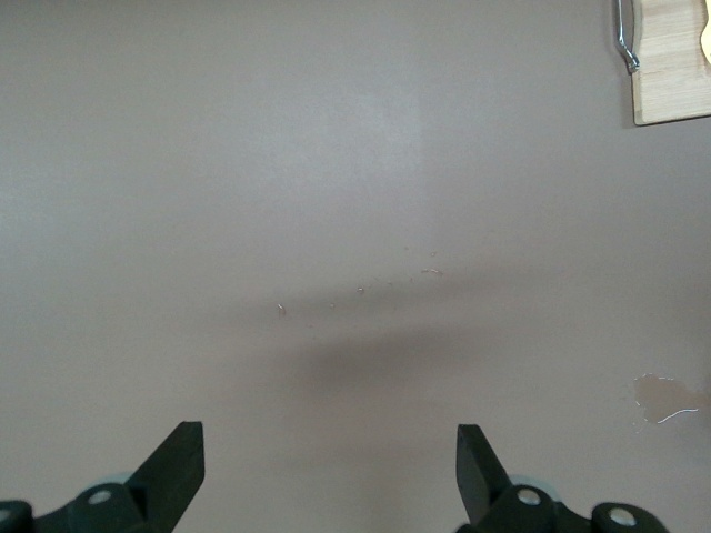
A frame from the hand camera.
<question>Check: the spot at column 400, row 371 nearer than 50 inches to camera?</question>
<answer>Yes.</answer>
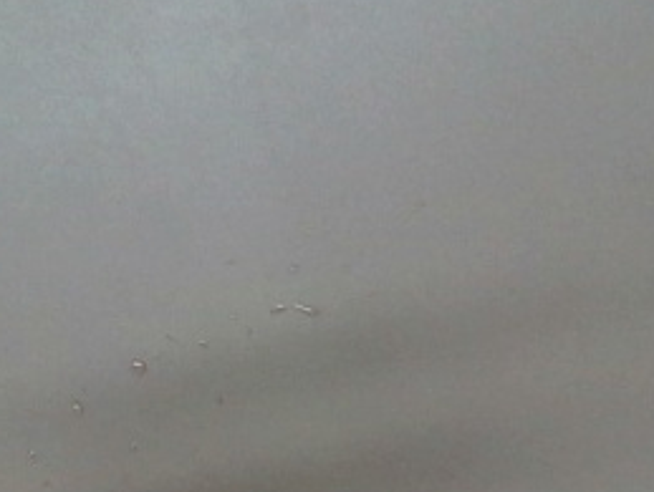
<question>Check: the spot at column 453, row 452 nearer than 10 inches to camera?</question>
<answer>No.</answer>
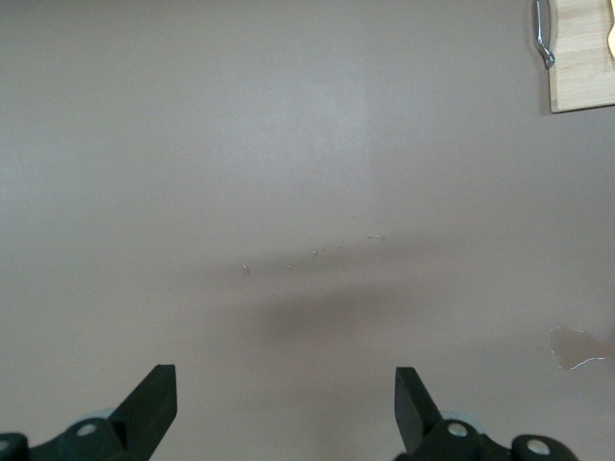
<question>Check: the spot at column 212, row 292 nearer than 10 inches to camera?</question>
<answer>No.</answer>
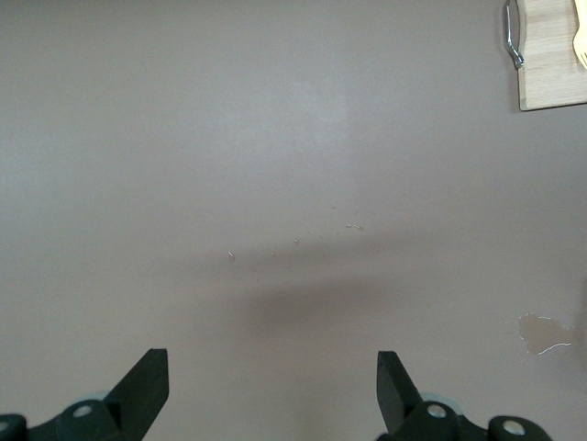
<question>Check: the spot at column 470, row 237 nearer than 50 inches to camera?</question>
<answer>Yes.</answer>
